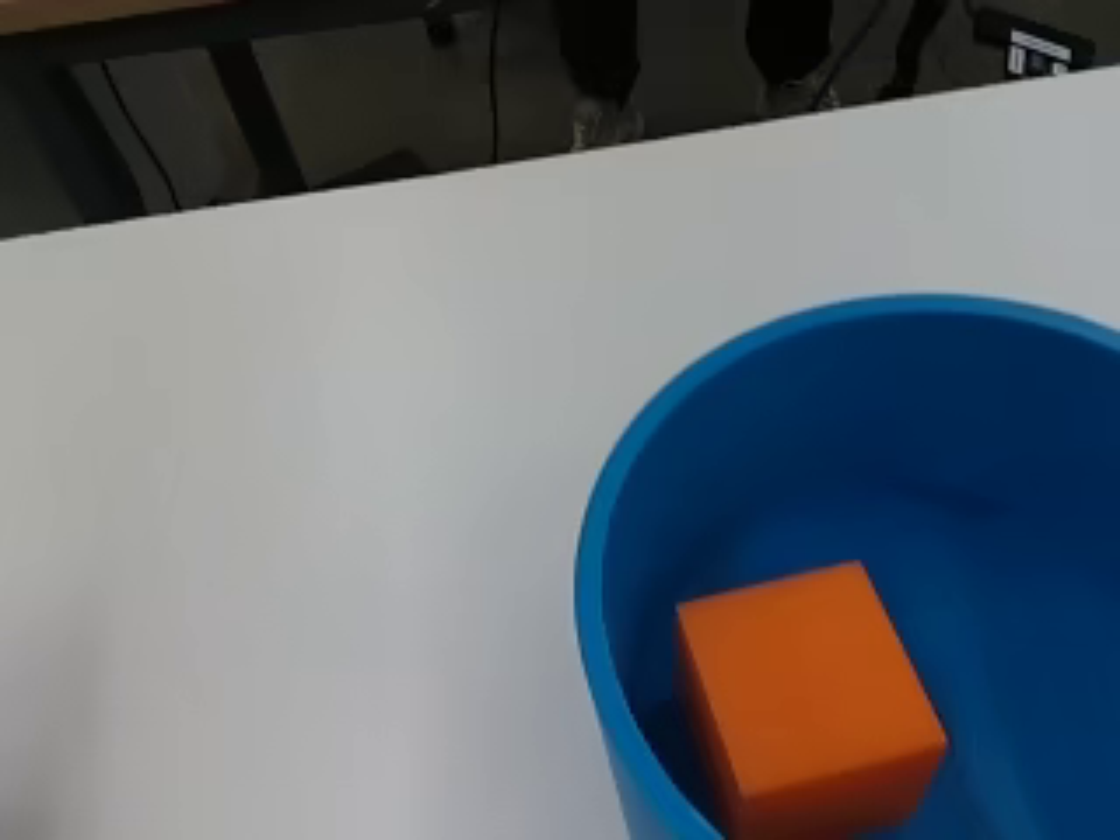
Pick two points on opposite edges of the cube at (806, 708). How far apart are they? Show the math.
Real size ≈ 5.5 cm
Endpoints: (703, 737), (916, 679)
Size in pixels = √((916 - 703)² + (737 - 679)²) = 221 px
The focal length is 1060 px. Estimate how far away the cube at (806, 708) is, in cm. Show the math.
Depth = focal length × real size / size in pixels = 1060 × 5.5 / 221 = 26.4 cm
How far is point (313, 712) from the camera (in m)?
0.346
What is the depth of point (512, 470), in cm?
39.7
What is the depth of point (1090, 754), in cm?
28.9
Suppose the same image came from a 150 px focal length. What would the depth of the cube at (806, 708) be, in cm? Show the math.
Depth = focal length × real size / size in pixels = 150 × 5.5 / 221 = 3.7 cm
